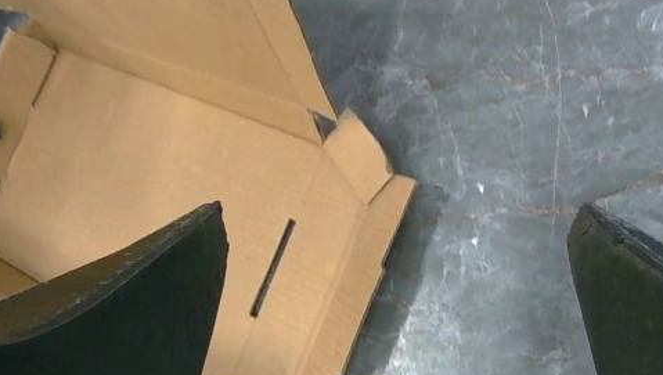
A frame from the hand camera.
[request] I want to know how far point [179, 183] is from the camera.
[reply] Roughly 33.0 cm
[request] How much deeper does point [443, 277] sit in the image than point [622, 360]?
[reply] Roughly 15.3 cm
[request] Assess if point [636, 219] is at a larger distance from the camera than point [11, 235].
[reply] Nope
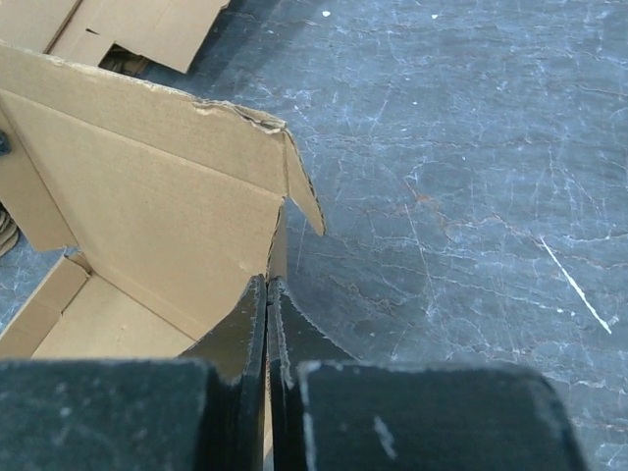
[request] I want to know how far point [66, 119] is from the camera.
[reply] Roughly 18.7 cm
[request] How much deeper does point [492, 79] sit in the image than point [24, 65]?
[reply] Roughly 17.3 cm
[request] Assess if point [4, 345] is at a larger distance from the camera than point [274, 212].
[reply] Yep
